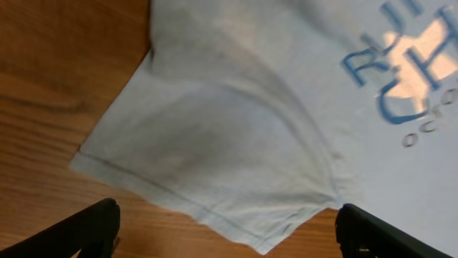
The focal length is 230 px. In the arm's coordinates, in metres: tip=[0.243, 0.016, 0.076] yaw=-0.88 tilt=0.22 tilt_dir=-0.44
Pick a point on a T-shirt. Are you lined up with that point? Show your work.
T-shirt: at (282, 119)
Spot straight below the gripper: (205, 132)
Gap right in the picture ≈ 0.061 m
Gap up in the picture ≈ 0.008 m
Picture right, in the arm's axes = (cos(yaw), sin(yaw)) = (cos(-0.88), sin(-0.88)) = (0.637, -0.771)
Picture up, in the arm's axes = (-sin(yaw), cos(yaw)) = (0.771, 0.637)
Move = gap right × picture right + gap up × picture up = 0.061 × (0.637, -0.771) + 0.008 × (0.771, 0.637) = (0.045, -0.042) m
Goal = tip + move = (0.243, 0.016) + (0.045, -0.042) = (0.288, -0.026) m
Length of the move = √(0.045² + (-0.042)²) = 0.062 m
Lined up (within 0.02 m)? 0.062 ≥ 0.02, so no
